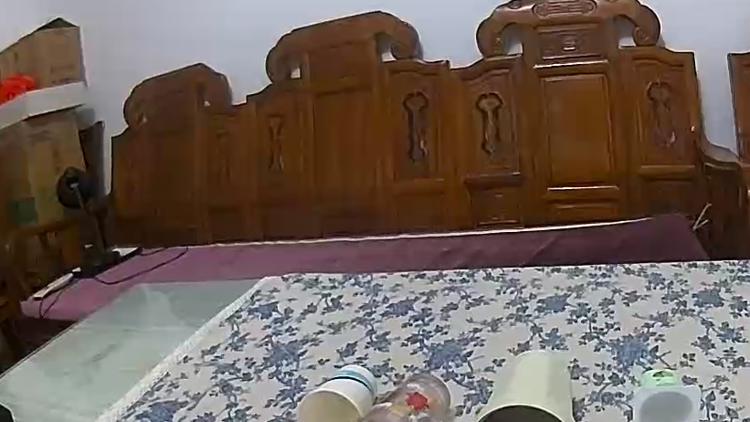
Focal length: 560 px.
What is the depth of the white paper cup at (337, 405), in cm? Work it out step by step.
Real span ≈ 5.9 cm
Edge pixels: (310, 391), (363, 419)
Apparent span = sqrt((363 - 310)^2 + (419 - 391)^2) = 60 px
Depth = focal length * real span / apparent span = 560 * 5.9 / 60 = 55.1 cm
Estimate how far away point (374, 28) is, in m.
1.592
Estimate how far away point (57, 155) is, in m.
1.752
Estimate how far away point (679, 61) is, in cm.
140.6
